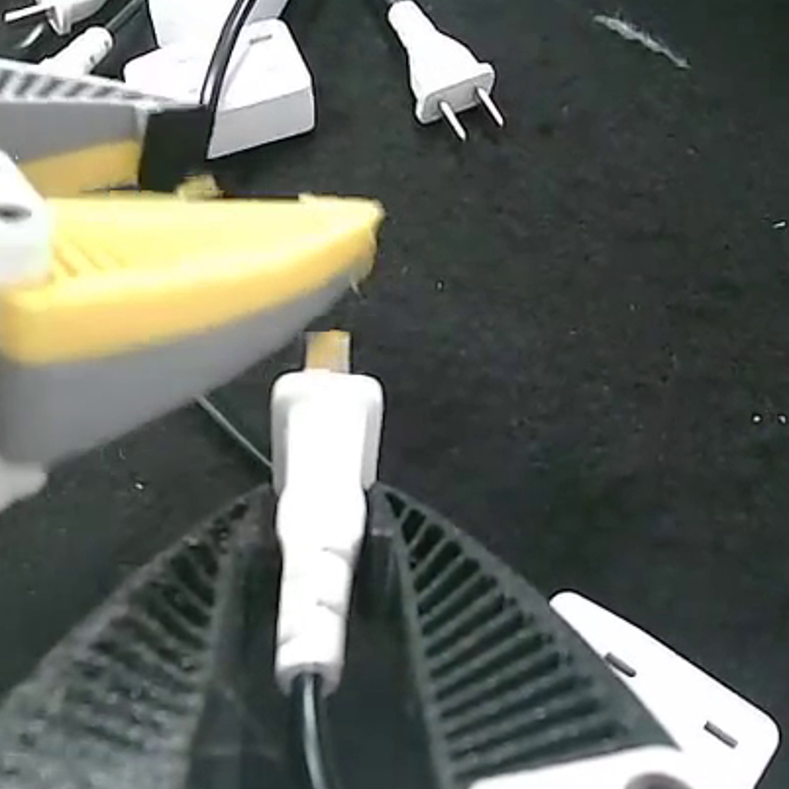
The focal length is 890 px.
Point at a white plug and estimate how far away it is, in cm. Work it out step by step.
Position in the image: (324, 409)
Edge pixels: (277, 511), (366, 511)
Apparent span = 366 - 277 = 89 px
Actual span ≈ 1.2 cm
Depth = focal length × actual span / apparent span = 890 × 1.2 / 89 = 12.0 cm
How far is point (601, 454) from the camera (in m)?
0.220
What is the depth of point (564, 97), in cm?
27.2
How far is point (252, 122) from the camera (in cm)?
24.8
